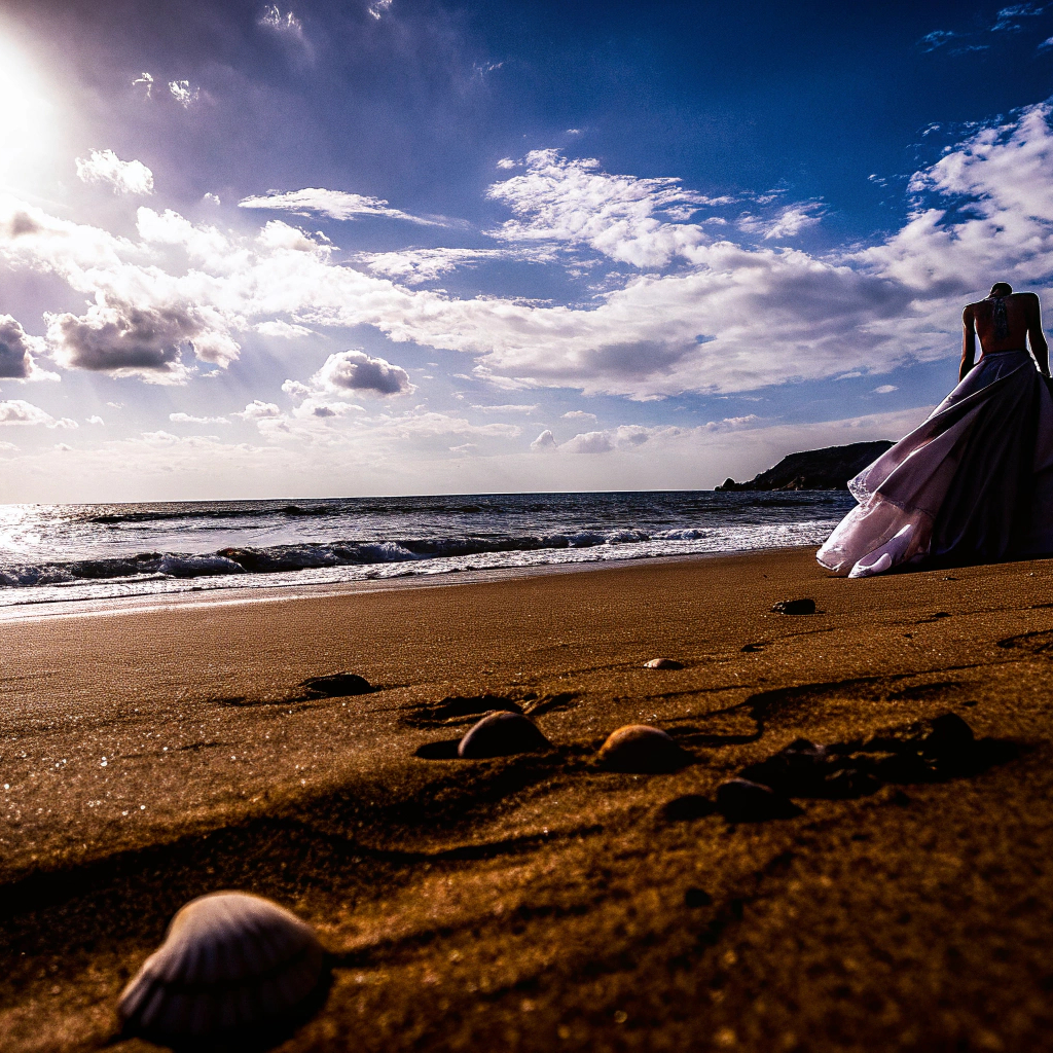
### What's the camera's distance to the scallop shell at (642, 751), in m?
0.382 meters

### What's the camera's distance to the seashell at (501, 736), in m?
0.417 meters

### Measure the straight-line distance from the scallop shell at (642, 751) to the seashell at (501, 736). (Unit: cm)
7.1 centimeters

